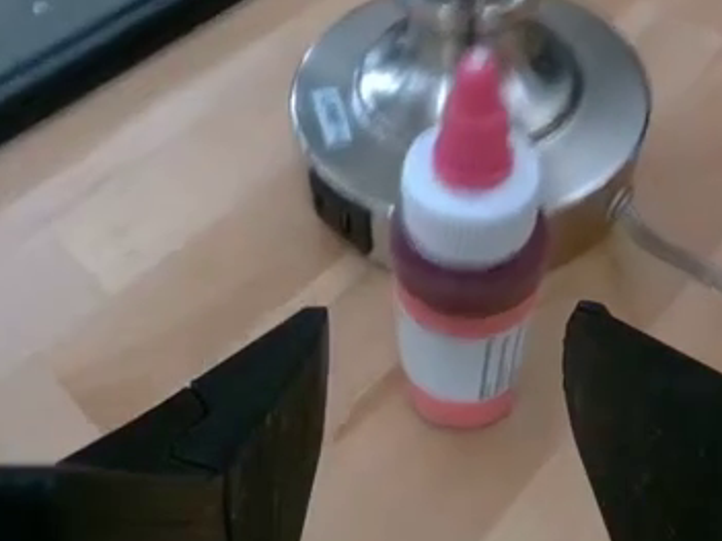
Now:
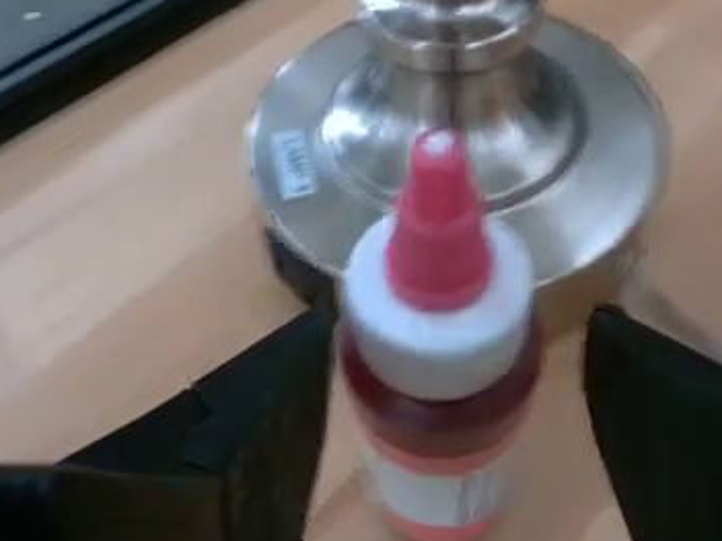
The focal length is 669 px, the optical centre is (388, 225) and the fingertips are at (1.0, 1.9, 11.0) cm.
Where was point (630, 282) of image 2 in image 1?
[621, 218]
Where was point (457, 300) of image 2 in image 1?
[488, 181]
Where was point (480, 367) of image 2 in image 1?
[503, 236]
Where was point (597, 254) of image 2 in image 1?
[593, 186]
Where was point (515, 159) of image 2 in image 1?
[521, 111]
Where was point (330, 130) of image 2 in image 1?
[363, 88]
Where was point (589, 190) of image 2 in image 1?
[584, 138]
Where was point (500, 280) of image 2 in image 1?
[519, 176]
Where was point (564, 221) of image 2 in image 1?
[562, 162]
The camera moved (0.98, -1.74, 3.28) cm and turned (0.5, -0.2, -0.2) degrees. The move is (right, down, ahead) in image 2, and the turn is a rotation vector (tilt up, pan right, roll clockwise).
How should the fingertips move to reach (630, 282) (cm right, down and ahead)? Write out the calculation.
Match in image 1: (621, 218)
Lens distortion: small
Without the rotation = (621, 218) rotated by (-0.5, 0.2, 0.2) degrees = (624, 225)
Parallax in y = 225 - 282 = -57 px
Pixels from centre = 225 - 225 = 0 px
Depth = (focal length * move down - pixels from centre * move ahead) / parallax = (669 * (-1.74) - 0 * 3.28) / (-57) = (-1164.06 - 0) / (-57) = -1164.06 / (-57) = 20.4 cm
Right of the camera = (x - centre x) * depth / focal length = (630 - 388) * 20.4 / 669 = 7.4 cm
Down from the camera = (y - centre y) * depth / focal length = (282 - 225) * 20.4 / 669 = 1.7 cm
Offset = (right, down, depth) - fingertips = (7.4, 1.7, 20.4) - (1.0, 1.9, 11.0) = (6.4, -0.2, 9.4) cm
Between the fingers? no
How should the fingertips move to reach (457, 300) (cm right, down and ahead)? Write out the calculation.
Match in image 1: (488, 181)
Lens distortion: small
Without the rotation = (488, 181) rotated by (-0.5, 0.2, 0.2) degrees = (490, 187)
Parallax in y = 187 - 300 = -113 px
Pixels from centre = 187 - 225 = -38 px
Depth = (focal length * move down - pixels from centre * move ahead) / parallax = (669 * (-1.74) - (-38) * 3.28) / (-113) = (-1164.06 - (-124.64)) / (-113) = -1039.42 / (-113) = 9.2 cm
Right of the camera = (x - centre x) * depth / focal length = (457 - 388) * 9.2 / 669 = 0.9 cm
Down from the camera = (y - centre y) * depth / focal length = (300 - 225) * 9.2 / 669 = 1.0 cm
Offset = (right, down, depth) - fingertips = (0.9, 1.0, 9.2) - (1.0, 1.9, 11.0) = (-0.1, -0.9, -1.8) cm
Between the fingers? maybe
